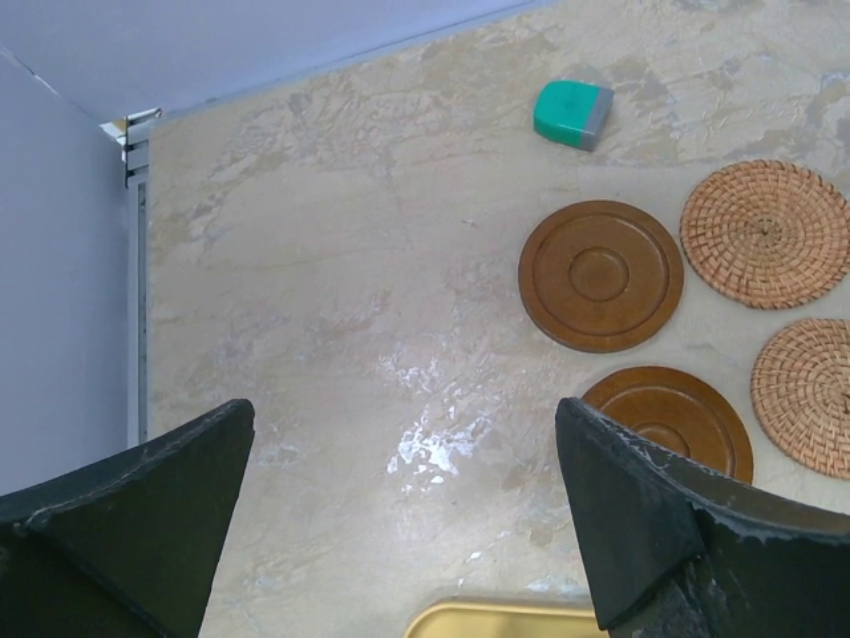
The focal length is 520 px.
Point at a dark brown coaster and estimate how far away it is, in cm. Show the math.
Position in the image: (600, 265)
Endpoints: (519, 276), (683, 276)
Apparent span = 683 - 519 = 164 px
True span: about 10.8 cm
Depth = focal length * true span / apparent span = 520 * 10.8 / 164 = 34.2 cm
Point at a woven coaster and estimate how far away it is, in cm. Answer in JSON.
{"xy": [765, 226], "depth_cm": 34.5}
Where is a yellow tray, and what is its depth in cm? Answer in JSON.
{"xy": [446, 618], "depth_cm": 32.1}
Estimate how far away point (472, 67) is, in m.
0.435
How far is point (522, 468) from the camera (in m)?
0.340
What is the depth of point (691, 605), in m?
0.074
